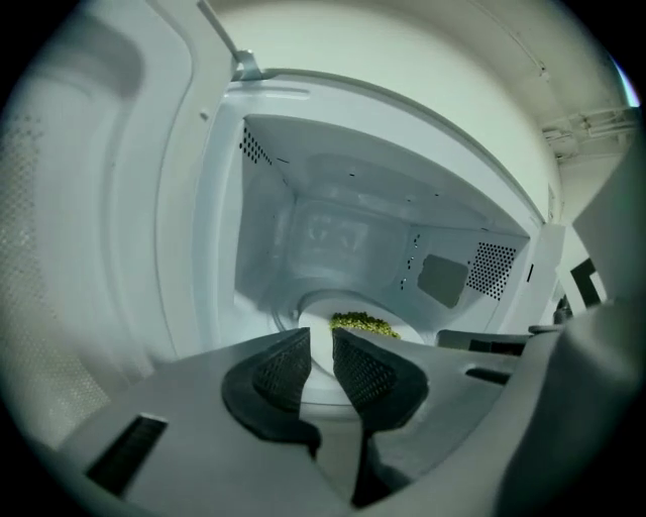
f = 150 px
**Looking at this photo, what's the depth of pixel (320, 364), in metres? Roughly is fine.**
0.12 m.

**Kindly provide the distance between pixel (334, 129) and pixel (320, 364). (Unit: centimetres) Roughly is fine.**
17 cm.

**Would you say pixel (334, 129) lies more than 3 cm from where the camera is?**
Yep.

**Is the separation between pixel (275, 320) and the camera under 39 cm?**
Yep.

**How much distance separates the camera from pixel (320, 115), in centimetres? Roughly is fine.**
6 cm.

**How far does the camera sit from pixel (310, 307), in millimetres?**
197 mm.

